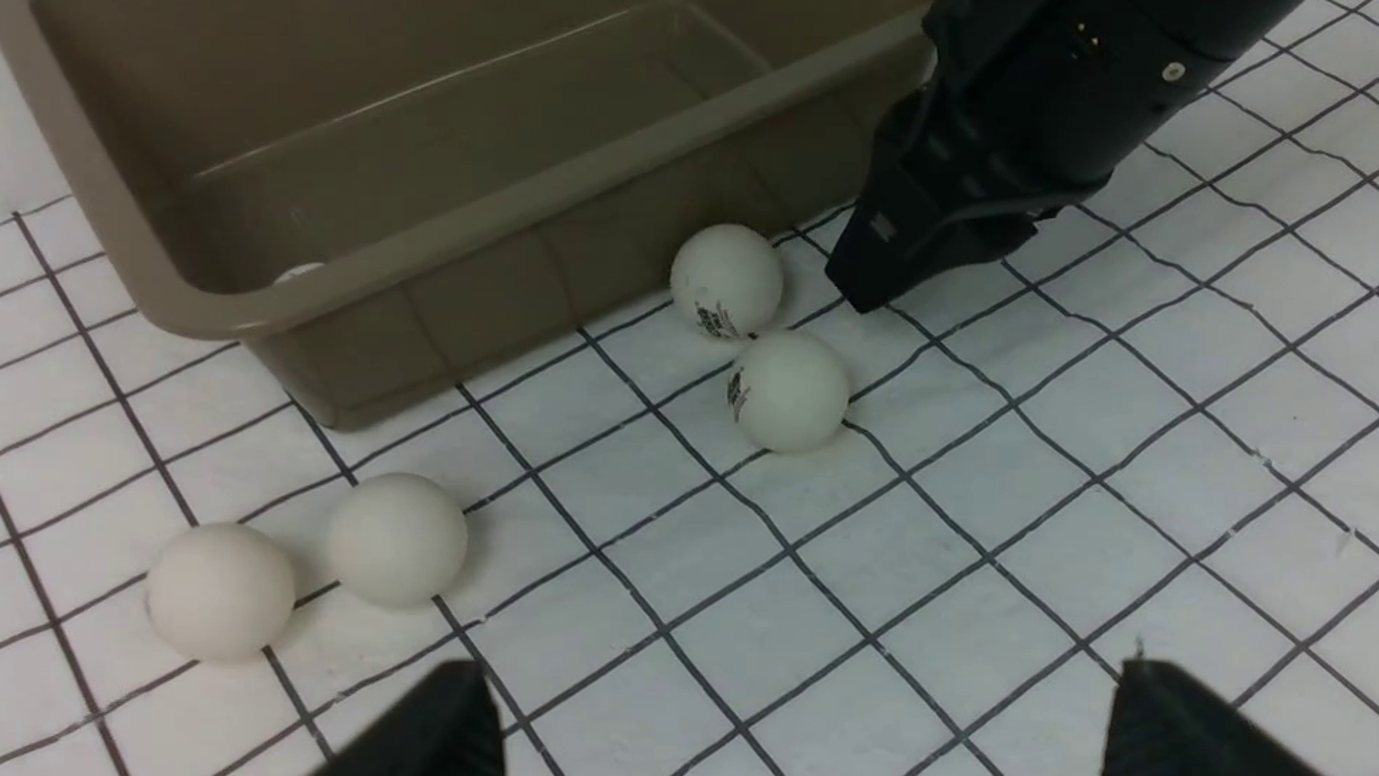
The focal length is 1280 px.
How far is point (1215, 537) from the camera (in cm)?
40.2
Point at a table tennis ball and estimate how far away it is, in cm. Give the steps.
Position in the image: (220, 578)
Edge pixels: (220, 524), (220, 661)
Apparent size = 661 - 524 = 137 px
Real size ≈ 3.9 cm
Distance = focal length · real size / apparent size = 1280 · 3.9 / 137 = 36.4 cm
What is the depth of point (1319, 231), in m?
0.491
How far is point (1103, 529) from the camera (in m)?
0.405
